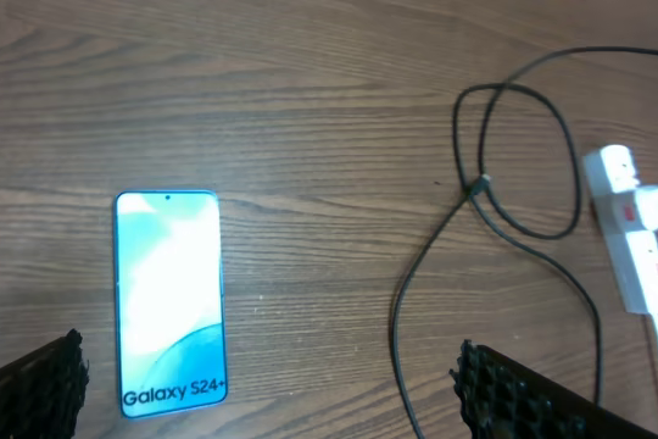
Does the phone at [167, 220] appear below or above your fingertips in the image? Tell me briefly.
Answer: In the image, the phone at [167, 220] is above the fingertips.
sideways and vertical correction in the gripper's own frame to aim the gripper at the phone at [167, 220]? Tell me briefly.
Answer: Shift 80 mm to the left and 57 mm down.
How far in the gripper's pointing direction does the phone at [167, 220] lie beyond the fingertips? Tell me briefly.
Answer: Around 194 mm to go.
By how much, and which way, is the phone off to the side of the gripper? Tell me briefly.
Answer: Roughly 80 mm to the left for the phone.
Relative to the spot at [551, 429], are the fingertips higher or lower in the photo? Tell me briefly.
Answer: The fingertips are higher in the photo.
